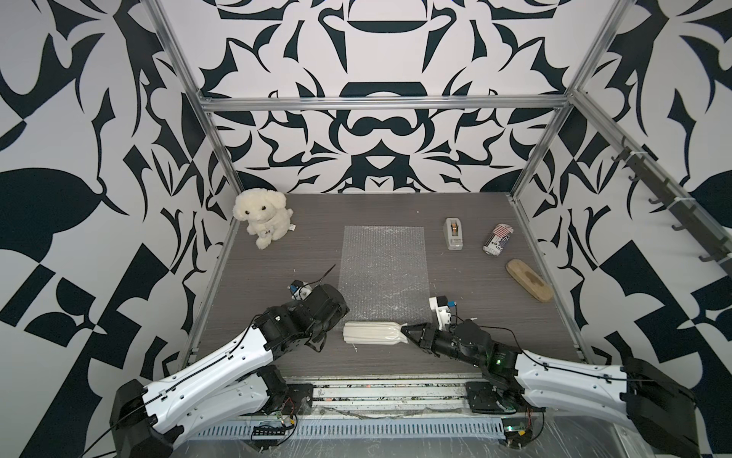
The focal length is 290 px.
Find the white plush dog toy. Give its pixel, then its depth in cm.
(269, 218), 99.2 cm
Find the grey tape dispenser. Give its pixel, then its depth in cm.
(453, 228), 105.5 cm
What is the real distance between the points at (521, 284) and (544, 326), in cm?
14.0
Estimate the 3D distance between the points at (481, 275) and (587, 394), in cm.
50.0
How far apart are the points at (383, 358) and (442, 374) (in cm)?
16.6
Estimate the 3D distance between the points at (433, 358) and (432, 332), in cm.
18.8
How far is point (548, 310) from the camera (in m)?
0.917
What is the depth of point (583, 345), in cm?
89.3
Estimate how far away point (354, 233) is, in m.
1.094
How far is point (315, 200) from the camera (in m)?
1.279
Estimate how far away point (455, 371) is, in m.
0.801
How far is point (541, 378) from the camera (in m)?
0.557
